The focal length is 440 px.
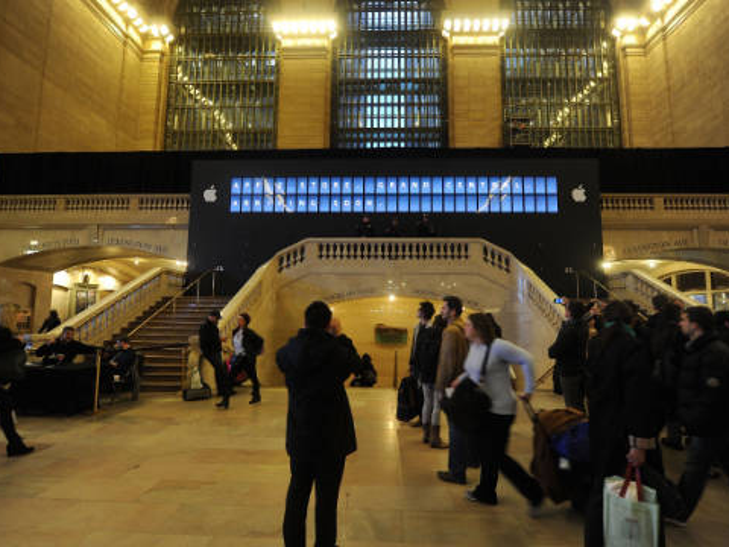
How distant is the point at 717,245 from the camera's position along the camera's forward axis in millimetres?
15444

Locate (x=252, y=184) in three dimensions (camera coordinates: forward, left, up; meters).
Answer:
(15.84, 3.96, 3.17)

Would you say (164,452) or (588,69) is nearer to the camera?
(164,452)

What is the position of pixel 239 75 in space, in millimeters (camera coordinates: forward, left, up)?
(25577, 7180, 11397)

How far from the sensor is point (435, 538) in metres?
2.90

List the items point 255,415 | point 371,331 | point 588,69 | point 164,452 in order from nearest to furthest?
point 164,452 → point 255,415 → point 371,331 → point 588,69

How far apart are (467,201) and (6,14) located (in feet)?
64.0

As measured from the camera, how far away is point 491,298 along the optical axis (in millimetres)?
12495

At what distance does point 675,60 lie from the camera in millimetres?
22008

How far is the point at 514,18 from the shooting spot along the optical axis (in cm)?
2475

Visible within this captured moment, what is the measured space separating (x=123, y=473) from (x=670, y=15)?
2933 centimetres

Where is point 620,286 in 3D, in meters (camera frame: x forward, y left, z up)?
(12.88, -7.52, -0.38)

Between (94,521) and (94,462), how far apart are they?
150cm

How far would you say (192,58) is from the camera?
2609 cm

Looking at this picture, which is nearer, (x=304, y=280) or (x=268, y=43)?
(x=304, y=280)

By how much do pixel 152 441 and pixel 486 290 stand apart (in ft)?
31.5

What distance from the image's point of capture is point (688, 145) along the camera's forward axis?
21.1 m

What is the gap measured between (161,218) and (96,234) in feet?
8.45

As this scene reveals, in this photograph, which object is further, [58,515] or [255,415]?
[255,415]

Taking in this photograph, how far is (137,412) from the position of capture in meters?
6.73

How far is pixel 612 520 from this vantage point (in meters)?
2.32

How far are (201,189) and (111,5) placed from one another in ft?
50.1

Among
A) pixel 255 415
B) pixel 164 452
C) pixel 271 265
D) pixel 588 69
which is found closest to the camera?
pixel 164 452
